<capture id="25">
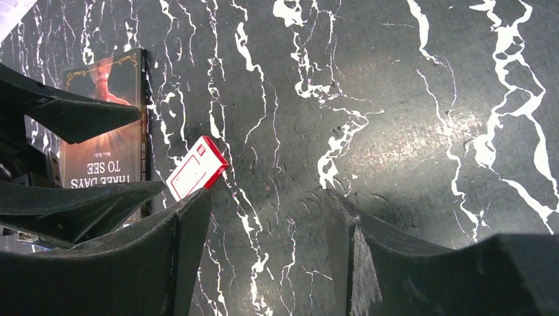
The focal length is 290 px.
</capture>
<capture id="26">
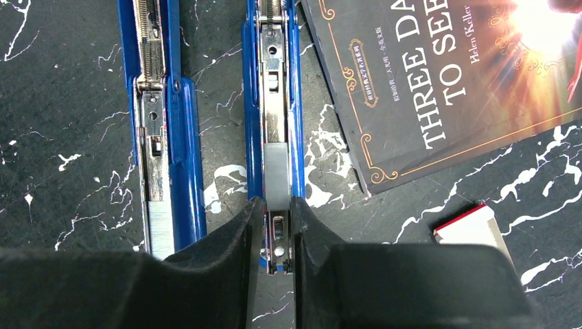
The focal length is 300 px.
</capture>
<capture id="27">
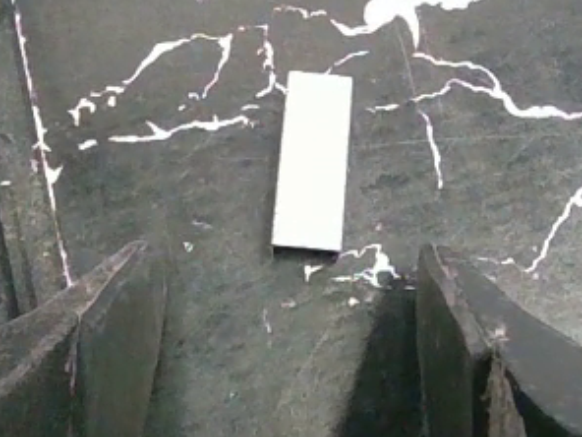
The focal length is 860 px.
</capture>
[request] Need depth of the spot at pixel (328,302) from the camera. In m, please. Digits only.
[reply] 0.156
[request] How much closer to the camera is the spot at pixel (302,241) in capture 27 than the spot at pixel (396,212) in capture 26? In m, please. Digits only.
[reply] 0.046
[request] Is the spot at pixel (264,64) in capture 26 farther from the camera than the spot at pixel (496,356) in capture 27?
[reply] yes
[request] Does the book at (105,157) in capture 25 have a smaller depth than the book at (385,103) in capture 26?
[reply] no
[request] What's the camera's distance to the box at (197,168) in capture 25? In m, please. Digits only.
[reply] 0.282
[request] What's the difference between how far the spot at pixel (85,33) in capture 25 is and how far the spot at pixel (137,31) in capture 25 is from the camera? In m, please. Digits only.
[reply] 0.058
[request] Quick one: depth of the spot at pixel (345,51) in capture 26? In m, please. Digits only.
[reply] 0.166
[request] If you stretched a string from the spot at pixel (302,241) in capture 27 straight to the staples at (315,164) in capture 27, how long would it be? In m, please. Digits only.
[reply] 0.015
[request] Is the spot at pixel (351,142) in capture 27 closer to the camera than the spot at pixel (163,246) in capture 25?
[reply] no
